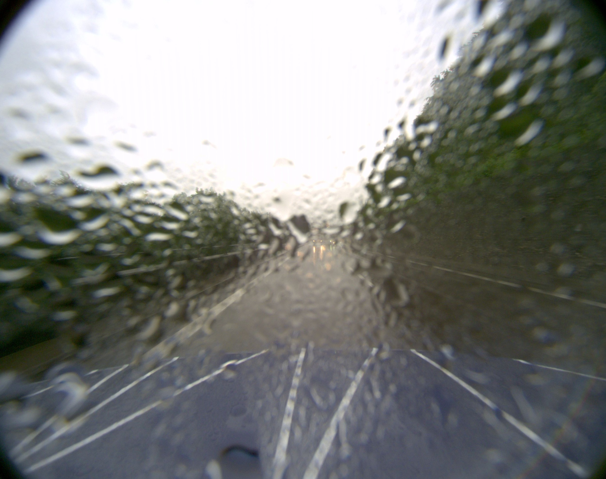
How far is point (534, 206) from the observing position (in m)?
7.64

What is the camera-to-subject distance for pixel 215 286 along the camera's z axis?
22.5ft

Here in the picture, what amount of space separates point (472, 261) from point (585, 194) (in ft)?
13.9

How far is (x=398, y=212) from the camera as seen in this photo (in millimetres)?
20835

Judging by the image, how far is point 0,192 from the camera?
1812 cm

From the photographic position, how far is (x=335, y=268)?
38.0 ft

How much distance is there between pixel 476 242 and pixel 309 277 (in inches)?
312

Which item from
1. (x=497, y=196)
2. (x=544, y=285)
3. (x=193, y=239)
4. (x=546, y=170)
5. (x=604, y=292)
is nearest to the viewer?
(x=604, y=292)

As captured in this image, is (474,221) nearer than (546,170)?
No

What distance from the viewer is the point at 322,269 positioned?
11.2 m

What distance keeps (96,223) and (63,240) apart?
2.11 meters

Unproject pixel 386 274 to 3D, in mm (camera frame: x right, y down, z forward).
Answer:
(3574, 1416, 9201)

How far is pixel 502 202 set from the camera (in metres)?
9.09

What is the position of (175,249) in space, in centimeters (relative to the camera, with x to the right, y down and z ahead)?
(-1651, 102, 2729)

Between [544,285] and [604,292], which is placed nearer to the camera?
[604,292]

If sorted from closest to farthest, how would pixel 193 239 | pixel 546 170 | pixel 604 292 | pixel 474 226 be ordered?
pixel 604 292 → pixel 546 170 → pixel 474 226 → pixel 193 239

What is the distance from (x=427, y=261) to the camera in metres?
12.4

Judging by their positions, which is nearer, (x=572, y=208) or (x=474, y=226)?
(x=572, y=208)

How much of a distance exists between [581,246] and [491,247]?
306 centimetres

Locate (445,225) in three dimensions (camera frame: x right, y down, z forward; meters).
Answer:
(8.46, -0.97, 12.73)

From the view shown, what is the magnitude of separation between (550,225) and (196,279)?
38.2ft

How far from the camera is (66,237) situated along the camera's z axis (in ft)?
48.5

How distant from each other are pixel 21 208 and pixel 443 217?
31.2 meters
